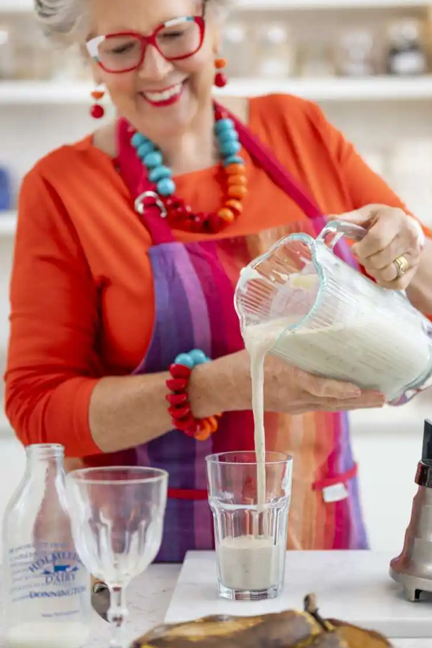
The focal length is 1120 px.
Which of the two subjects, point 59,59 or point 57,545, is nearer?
point 57,545

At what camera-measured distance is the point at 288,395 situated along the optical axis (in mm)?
1289

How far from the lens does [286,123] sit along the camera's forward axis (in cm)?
170

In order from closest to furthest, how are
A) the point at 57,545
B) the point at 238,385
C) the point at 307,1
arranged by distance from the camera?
the point at 57,545
the point at 238,385
the point at 307,1

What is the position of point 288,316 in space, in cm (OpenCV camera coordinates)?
(8, -1, 123)

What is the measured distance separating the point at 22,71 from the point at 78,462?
1.75m

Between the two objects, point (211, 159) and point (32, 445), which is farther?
point (211, 159)

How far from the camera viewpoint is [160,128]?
157cm

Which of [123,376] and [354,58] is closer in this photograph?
[123,376]

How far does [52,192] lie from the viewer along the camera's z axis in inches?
62.8

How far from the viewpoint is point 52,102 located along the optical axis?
308 centimetres

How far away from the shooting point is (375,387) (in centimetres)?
124

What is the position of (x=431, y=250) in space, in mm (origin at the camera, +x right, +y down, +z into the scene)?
(297, -101, 1531)

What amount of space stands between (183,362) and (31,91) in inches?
69.2

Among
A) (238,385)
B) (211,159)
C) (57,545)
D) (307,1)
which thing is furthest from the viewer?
(307,1)

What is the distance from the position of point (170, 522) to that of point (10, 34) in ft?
6.55

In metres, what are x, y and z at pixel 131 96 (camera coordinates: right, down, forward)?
(-0.12, -0.32, 1.55)

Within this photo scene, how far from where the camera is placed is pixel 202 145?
5.52ft

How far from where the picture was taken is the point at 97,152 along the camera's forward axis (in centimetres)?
165

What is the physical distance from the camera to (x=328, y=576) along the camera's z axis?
48.4 inches

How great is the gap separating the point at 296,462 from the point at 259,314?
36 cm

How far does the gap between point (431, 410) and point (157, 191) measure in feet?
4.81

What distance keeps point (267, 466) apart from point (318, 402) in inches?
6.7
